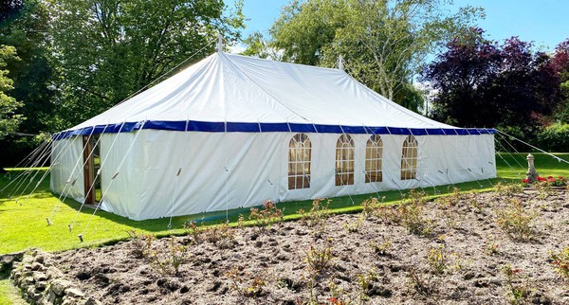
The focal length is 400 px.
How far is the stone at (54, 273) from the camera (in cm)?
356.3
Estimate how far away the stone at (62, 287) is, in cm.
315.4
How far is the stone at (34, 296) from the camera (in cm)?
332.3
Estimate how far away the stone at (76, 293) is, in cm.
301.6
